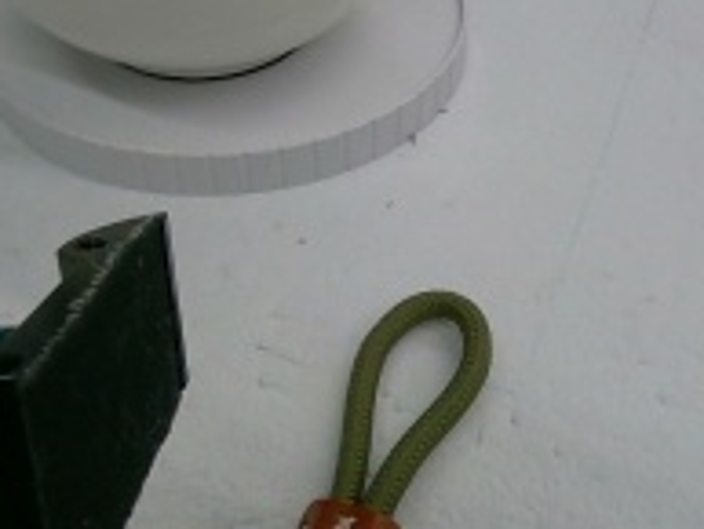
For this image, determine the depth of point x=519, y=388. Answer in centimetres. Spell it out.

Nineteen centimetres.

How far away does the keychain near x=362, y=527 sit from the point where this was shot in centimetres? Spell it out.

Fifteen centimetres.

Given point x=614, y=246 and point x=476, y=384, return the one farther from the camera.

Point x=614, y=246.

Say the depth of point x=31, y=231. Answer in centimetres. Spell it out.

Twenty-three centimetres.

Who is nearer to the camera, point x=260, y=41 or point x=304, y=432?

Point x=304, y=432.

If I'm looking through this camera, how far away is point x=636, y=151 in centimetres? Spell it out.

Twenty-five centimetres.

What is the true 3D distance from the keychain near x=362, y=527 to point x=476, y=384 in centimetres? Spell it out.

Five centimetres.

